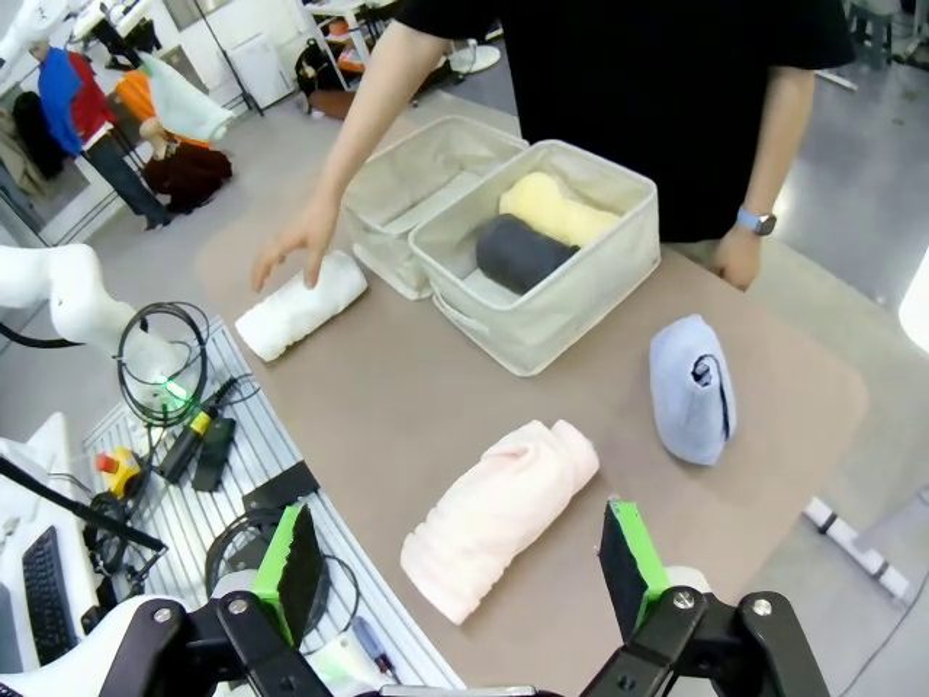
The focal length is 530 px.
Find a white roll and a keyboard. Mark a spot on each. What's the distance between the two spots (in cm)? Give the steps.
White roll: at (288, 315), depth ≈ 77.5 cm
Keyboard: at (47, 598), depth ≈ 71.6 cm
Difference in the image plane ≈ 76.7 cm
Depth difference = 77.5 − 71.6 = 5.9 cm
Total distance = √(difference in the image plane² + depth difference²) = √(76.7² + 5.9²) = 76.9 cm
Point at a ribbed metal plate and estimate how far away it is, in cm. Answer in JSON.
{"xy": [182, 516], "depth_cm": 86.9}
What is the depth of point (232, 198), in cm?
301.9
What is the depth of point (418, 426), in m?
0.68
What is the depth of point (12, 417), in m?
2.52
